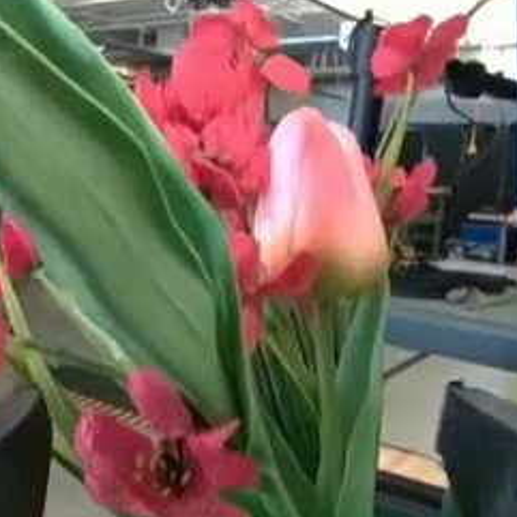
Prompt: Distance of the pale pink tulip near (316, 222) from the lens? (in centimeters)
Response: 15.2 centimeters.

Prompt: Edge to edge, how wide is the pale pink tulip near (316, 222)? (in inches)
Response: 1.1 inches.

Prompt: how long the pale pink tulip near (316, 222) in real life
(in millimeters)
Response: 42 millimeters.

